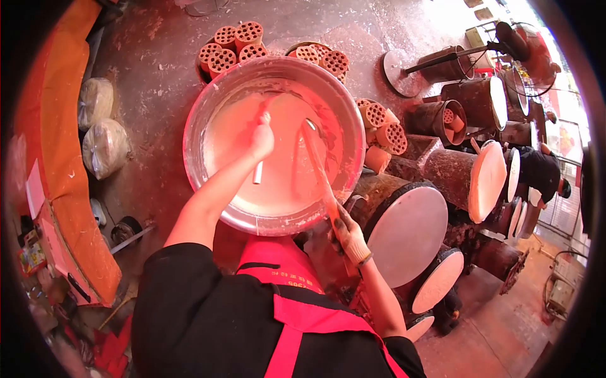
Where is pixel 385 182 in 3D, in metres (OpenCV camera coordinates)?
(0.303, -0.030, 0.639)

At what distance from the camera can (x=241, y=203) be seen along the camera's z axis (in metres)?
0.643

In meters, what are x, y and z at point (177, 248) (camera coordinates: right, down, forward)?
(-0.138, 0.065, 0.179)

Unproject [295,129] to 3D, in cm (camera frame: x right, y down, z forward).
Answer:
(-1.4, -20.3, 62.2)

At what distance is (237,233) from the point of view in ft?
4.051

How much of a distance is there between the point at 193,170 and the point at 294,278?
0.399 m

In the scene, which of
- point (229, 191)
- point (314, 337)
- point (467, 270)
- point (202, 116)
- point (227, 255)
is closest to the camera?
point (314, 337)

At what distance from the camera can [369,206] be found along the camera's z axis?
0.591 metres

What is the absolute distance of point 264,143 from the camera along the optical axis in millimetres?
452

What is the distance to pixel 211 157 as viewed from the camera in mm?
585

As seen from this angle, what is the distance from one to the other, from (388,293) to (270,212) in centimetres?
47.0

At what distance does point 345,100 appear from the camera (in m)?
0.513

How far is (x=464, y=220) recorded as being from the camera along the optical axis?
4.667 feet

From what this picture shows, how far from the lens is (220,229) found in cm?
118.2

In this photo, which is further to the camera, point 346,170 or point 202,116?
point 346,170

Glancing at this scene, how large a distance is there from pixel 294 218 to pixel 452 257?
30.45 inches

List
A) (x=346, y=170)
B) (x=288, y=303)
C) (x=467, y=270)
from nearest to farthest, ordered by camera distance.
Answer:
(x=288, y=303)
(x=346, y=170)
(x=467, y=270)

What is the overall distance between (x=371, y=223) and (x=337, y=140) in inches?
12.02

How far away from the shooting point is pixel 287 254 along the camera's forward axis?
56.2 cm

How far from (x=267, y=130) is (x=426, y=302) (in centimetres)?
105.8

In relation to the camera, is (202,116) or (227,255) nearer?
(202,116)

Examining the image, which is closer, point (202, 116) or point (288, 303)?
point (288, 303)

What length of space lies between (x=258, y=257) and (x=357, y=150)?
430 millimetres
